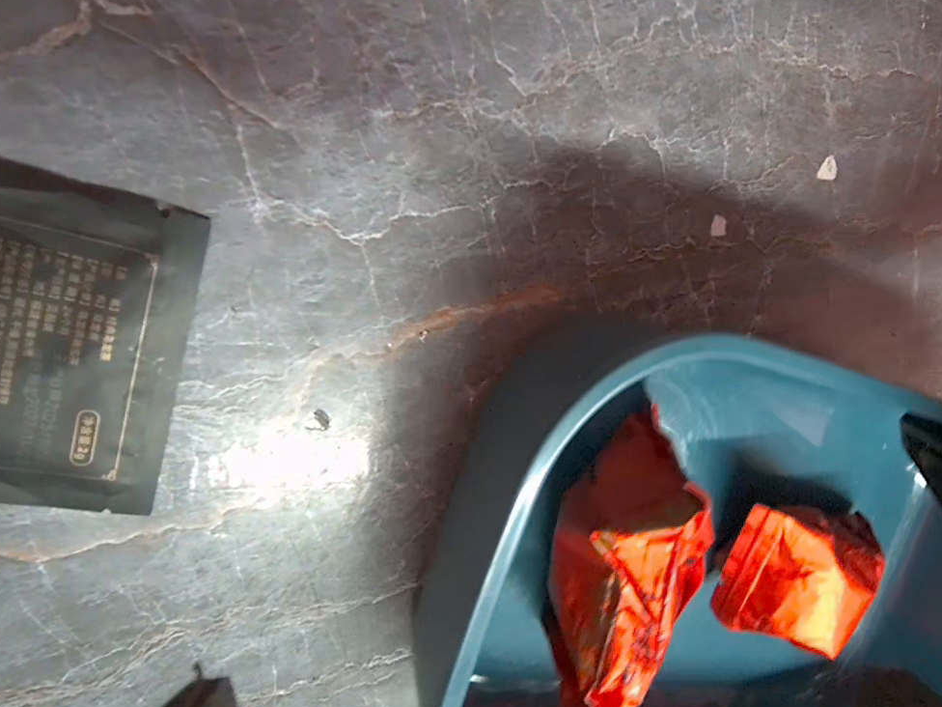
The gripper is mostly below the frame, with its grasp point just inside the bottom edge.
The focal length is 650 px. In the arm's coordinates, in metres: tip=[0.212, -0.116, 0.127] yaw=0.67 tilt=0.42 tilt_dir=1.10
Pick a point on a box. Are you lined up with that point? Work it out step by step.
Box: at (463, 613)
Where the gripper would land: (404, 403)
Error right in the image ≈ 0.001 m
Error up in the image ≈ -0.029 m
Image right, in the arm's axes = (cos(yaw), sin(yaw)) = (cos(0.67), sin(0.67)) = (0.784, 0.621)
Image up, in the arm's axes = (-sin(yaw), cos(yaw)) = (-0.621, 0.784)
Move = error right · image right + error up · image up = 0.001 · (0.784, 0.621) + (-0.029) · (-0.621, 0.784) = (0.019, -0.022) m
Goal = tip + move = (0.212, -0.116) + (0.019, -0.022) = (0.231, -0.138) m
Length of the move = √(0.019² + (-0.022)²) = 0.029 m
Lined up (within 0.02 m)? 0.029 ≥ 0.02, so no
